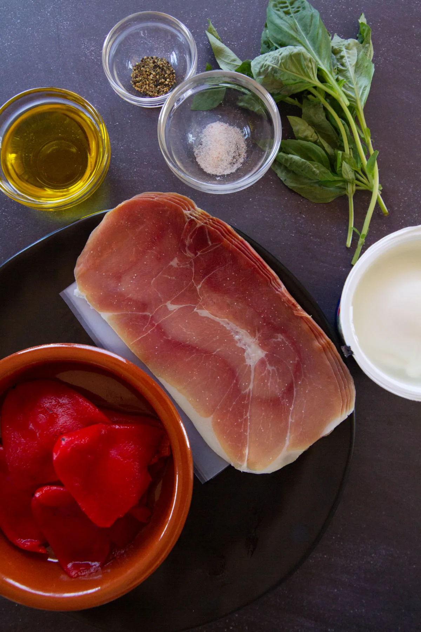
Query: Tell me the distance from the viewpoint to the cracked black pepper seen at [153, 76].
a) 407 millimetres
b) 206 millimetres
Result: a
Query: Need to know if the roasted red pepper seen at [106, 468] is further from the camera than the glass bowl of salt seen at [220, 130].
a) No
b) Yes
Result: a
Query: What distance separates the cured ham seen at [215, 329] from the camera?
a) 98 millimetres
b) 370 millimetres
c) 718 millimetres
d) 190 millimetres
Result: b
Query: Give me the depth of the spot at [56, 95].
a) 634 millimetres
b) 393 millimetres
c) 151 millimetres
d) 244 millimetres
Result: b
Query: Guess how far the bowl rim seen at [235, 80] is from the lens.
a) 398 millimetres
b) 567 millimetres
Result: a
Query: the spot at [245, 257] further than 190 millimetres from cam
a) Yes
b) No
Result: a
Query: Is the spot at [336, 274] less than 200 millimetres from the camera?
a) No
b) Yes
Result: a
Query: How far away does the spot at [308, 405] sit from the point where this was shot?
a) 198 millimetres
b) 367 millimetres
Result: b
